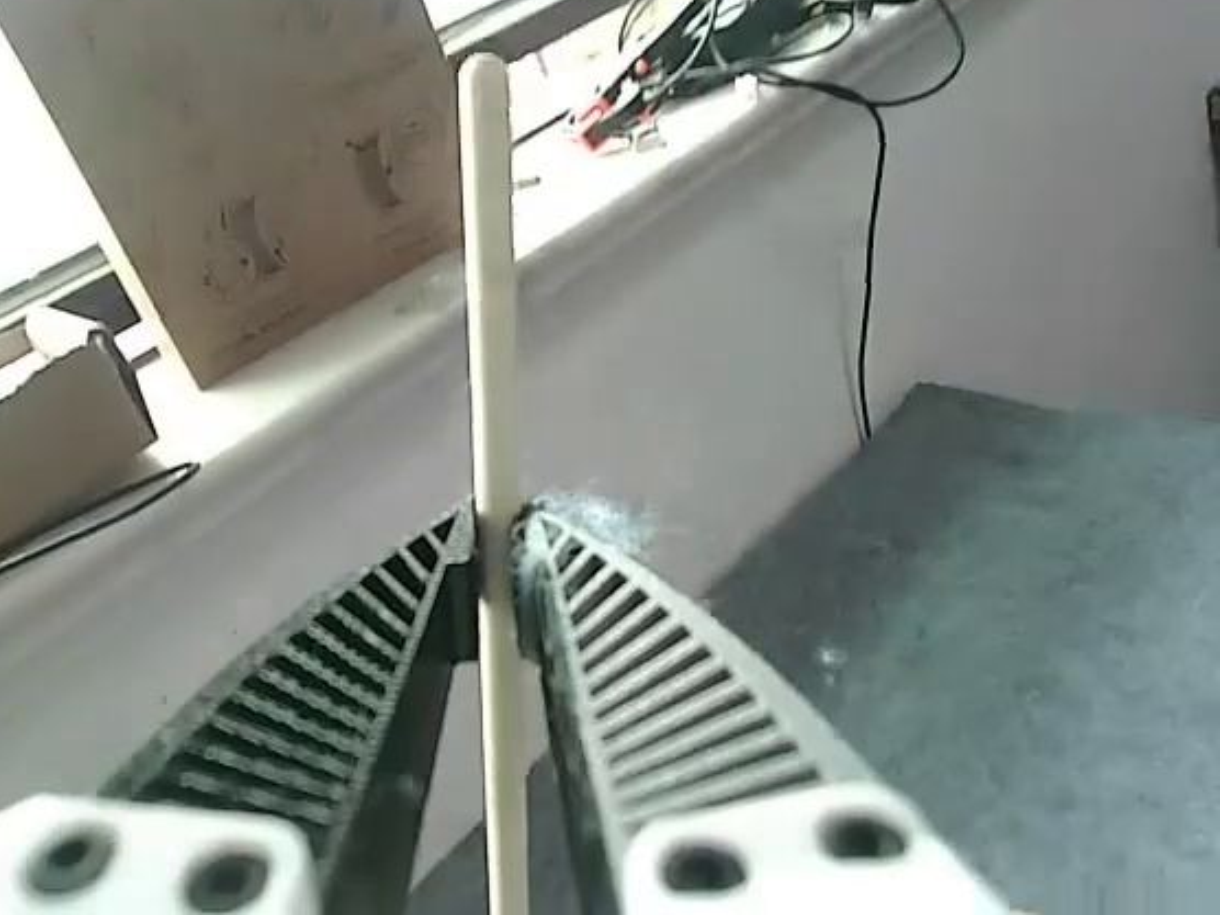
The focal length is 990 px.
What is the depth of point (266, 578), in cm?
45.1
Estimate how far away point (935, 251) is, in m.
0.772
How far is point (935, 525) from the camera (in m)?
0.601
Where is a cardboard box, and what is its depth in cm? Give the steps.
Location: (231, 106)
Opposite edges: (90, 189), (442, 57)
Size in the image = √((442 − 90)² + (189 − 57)²) = 376 px
Real size ≈ 18.4 cm
Distance = focal length × real size / size in the image = 990 × 18.4 / 376 = 48.4 cm
